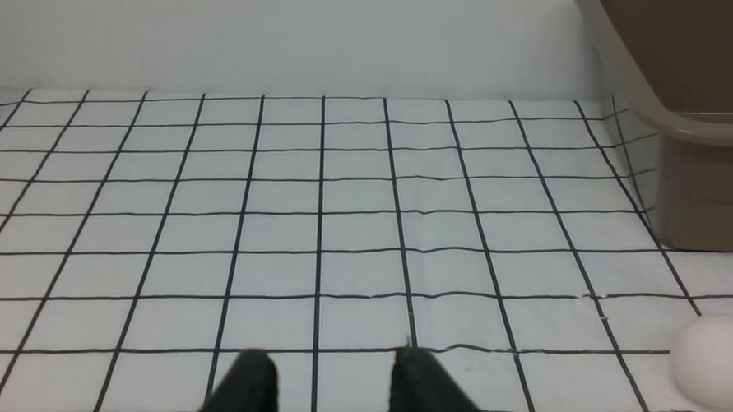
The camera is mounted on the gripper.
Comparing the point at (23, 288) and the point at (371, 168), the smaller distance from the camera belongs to the point at (23, 288).
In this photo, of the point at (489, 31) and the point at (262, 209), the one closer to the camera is the point at (262, 209).
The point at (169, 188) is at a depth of 46 cm.
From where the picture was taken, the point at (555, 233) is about 43 cm away.
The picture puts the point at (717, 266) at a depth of 42 cm.
